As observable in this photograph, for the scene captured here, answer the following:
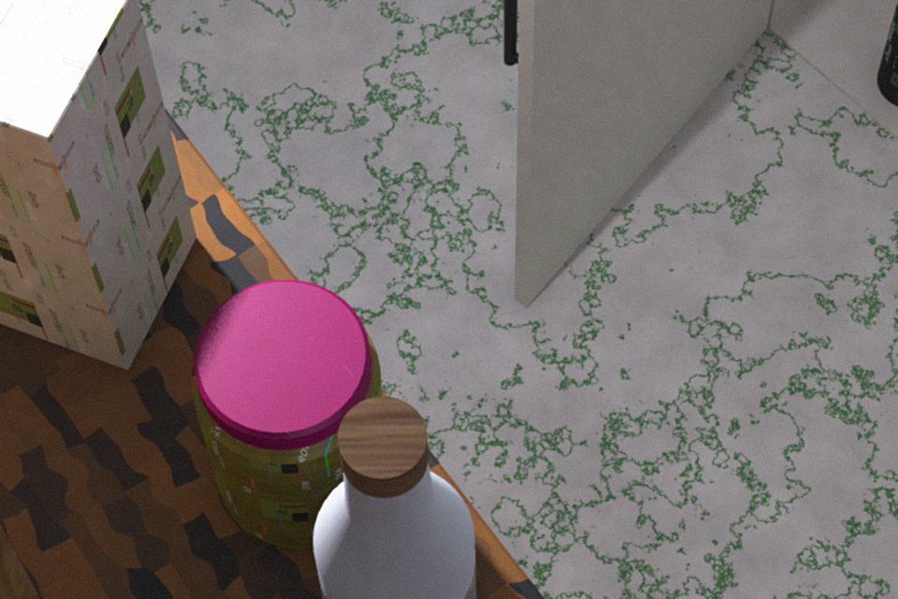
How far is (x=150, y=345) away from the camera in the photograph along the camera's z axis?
101.6 cm

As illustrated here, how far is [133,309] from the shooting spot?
0.988 metres

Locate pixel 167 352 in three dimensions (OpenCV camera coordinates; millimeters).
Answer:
(-129, 24, 1014)

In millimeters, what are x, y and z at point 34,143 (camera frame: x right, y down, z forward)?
(-157, -59, 840)

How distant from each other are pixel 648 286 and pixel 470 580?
1277mm

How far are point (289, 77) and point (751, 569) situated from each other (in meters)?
0.675

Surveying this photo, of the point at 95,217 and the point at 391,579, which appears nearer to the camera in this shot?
the point at 391,579

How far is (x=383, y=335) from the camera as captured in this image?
2076mm

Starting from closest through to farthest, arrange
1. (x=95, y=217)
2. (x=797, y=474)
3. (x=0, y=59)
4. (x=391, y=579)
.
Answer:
(x=391, y=579) → (x=0, y=59) → (x=95, y=217) → (x=797, y=474)

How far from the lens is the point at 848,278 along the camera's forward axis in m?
2.094

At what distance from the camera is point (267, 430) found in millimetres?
865

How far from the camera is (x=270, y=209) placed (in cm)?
214.1

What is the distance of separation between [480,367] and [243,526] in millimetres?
1101

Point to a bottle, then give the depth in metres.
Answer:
(392, 514), 0.762 metres

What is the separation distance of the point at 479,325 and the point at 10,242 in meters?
1.166

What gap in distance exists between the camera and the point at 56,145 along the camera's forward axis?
0.840 metres

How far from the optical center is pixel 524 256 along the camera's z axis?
200.1 cm

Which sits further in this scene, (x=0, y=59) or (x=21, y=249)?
(x=21, y=249)
